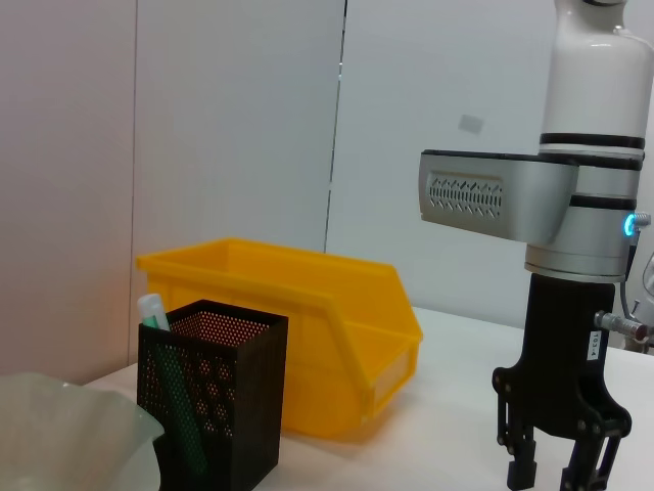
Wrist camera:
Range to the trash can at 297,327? 46.9cm or so.
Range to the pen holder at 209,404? 38.0cm or so.
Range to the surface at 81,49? 50.5cm or so.
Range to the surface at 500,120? 82.9cm or so.
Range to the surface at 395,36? 87.0cm or so.
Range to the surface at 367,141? 90.6cm or so.
